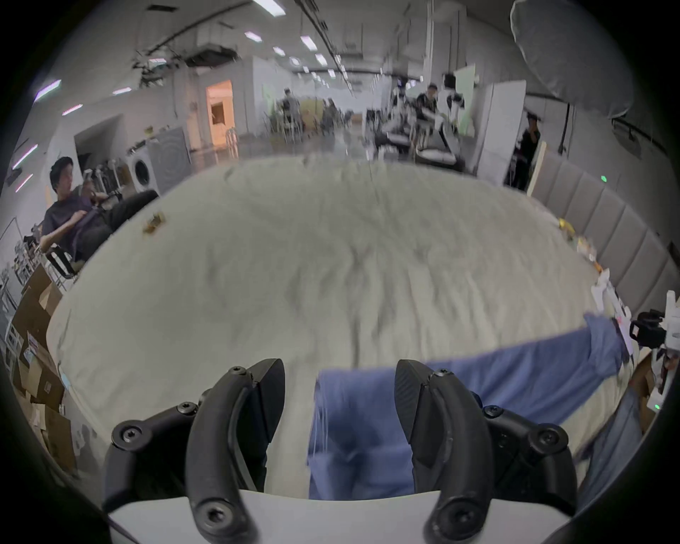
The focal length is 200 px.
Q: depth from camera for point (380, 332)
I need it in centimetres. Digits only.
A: 23.2
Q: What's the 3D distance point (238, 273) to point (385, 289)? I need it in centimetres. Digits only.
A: 22.6
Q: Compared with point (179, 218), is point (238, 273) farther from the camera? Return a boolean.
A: False
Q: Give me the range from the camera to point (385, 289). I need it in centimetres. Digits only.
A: 28.0
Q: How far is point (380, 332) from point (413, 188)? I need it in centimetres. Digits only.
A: 53.5
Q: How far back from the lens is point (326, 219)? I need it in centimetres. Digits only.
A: 41.7
